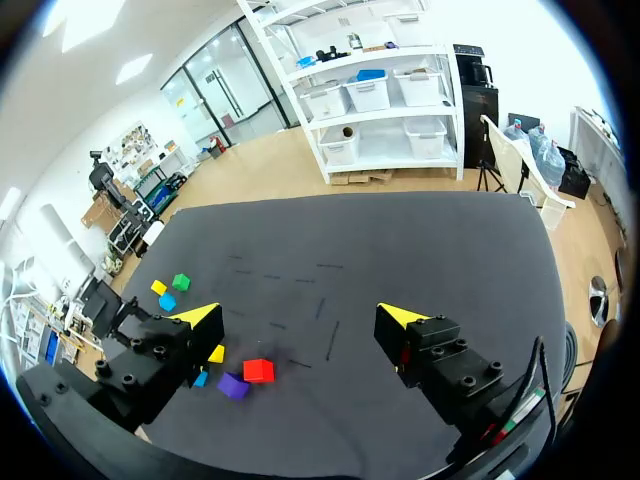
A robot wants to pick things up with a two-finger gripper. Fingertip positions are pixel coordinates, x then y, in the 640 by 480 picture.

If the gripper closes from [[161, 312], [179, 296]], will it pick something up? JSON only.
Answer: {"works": true}

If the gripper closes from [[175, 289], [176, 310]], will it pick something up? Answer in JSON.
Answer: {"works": false, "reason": "slips"}

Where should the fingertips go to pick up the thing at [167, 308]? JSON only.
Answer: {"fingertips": [[161, 309], [179, 296]]}

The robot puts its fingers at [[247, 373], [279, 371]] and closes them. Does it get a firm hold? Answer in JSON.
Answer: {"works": true}

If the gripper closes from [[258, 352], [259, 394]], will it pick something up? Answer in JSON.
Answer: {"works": true}

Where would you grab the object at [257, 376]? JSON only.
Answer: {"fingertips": [[249, 352], [277, 394]]}

